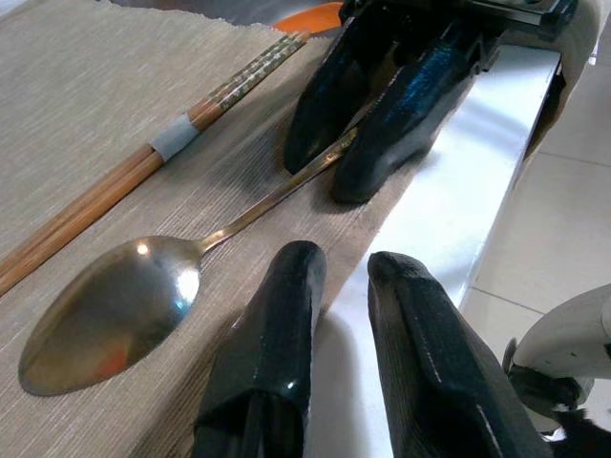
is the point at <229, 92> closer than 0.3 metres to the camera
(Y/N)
Y
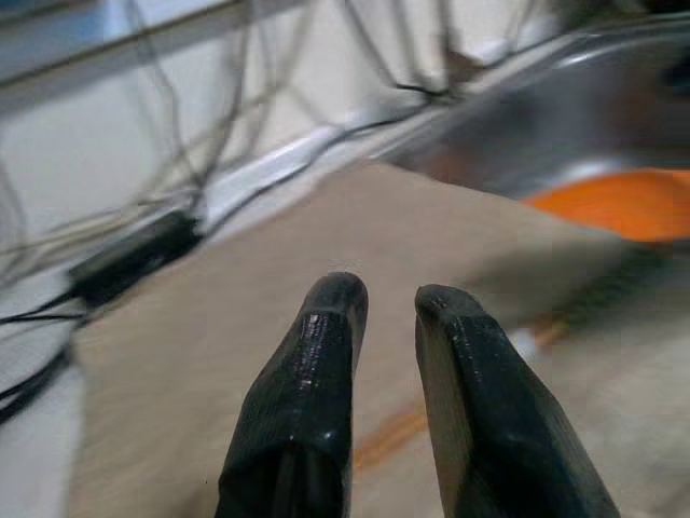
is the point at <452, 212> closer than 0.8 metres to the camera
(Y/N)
Y
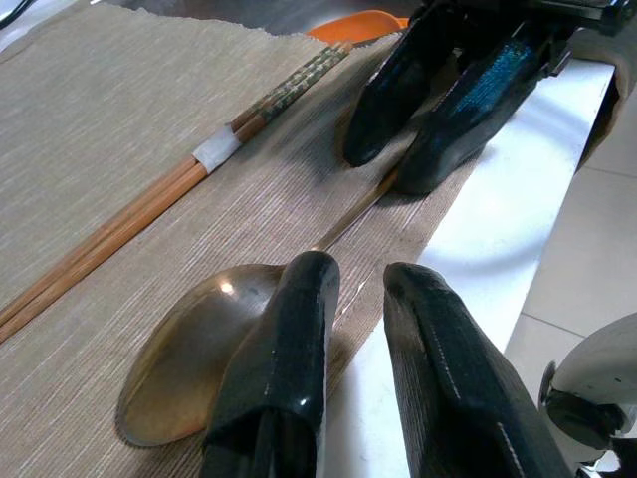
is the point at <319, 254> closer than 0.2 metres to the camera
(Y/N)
Y
